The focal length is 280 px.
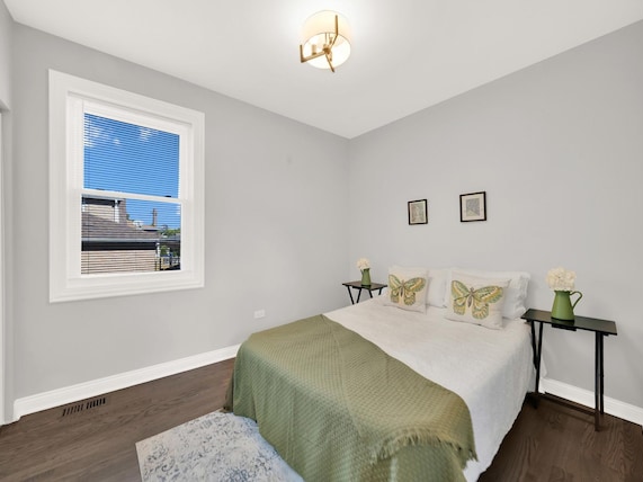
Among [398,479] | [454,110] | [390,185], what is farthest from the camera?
[390,185]

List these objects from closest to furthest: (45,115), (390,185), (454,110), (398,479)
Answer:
1. (398,479)
2. (45,115)
3. (454,110)
4. (390,185)

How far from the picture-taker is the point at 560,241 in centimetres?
240

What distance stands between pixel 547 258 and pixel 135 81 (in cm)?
387

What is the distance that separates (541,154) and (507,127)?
1.30 feet

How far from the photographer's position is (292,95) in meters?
2.93

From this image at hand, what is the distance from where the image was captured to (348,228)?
4206 mm

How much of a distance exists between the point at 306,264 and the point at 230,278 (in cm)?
107

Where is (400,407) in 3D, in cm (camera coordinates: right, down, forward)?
(34, 73, 125)

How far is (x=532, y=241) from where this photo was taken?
255 centimetres

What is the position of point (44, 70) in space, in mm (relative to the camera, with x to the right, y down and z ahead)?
(-2081, -1277, 1964)

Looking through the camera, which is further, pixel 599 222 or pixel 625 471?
pixel 599 222

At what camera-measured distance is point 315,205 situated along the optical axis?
3.78 meters

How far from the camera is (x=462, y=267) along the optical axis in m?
2.98

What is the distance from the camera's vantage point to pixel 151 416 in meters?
1.94

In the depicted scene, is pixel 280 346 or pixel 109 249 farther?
pixel 109 249

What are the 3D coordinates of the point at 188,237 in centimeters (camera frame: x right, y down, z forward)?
(-136, -4, 274)

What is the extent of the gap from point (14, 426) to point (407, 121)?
4465 millimetres

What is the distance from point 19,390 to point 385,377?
2.57m

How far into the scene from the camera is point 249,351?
1854 millimetres

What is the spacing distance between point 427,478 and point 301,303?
104 inches

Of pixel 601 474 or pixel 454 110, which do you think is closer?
pixel 601 474

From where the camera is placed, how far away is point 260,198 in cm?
320
